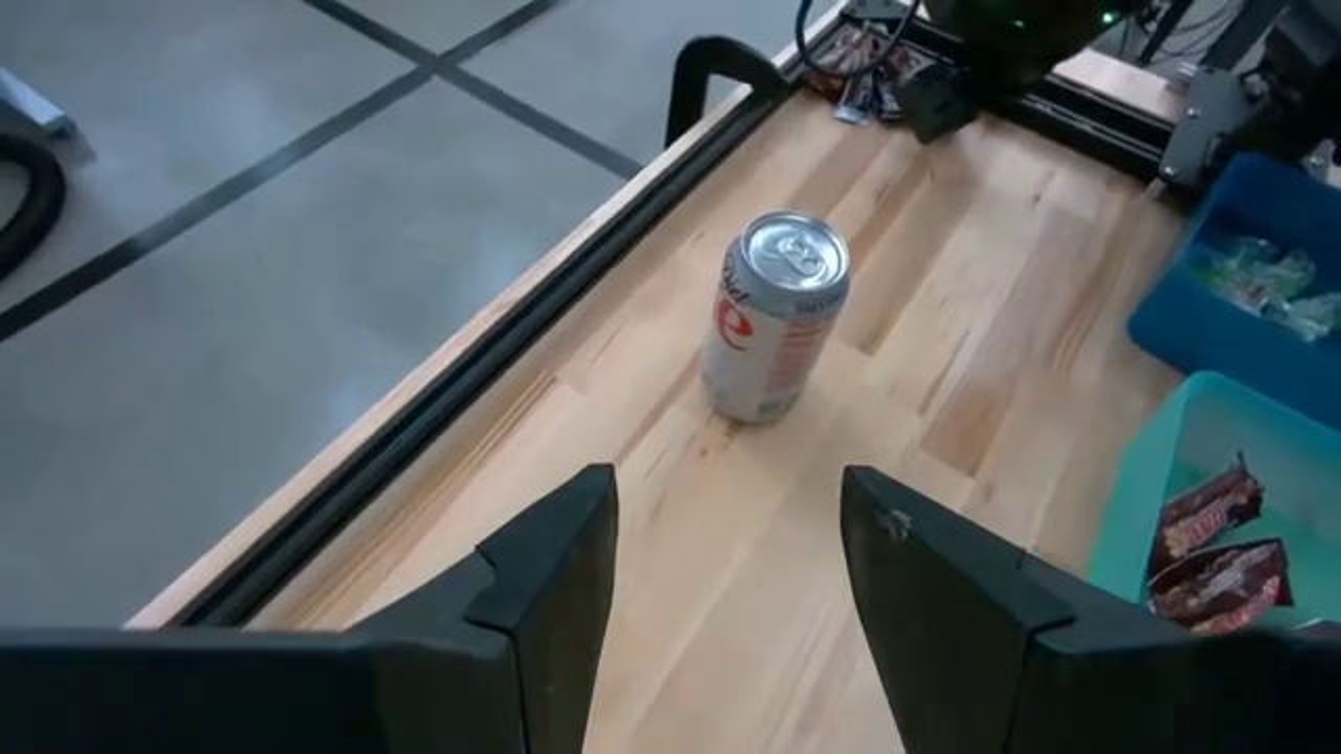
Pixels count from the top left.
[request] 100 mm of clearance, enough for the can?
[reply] yes
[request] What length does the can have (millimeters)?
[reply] Estimated 124 mm.
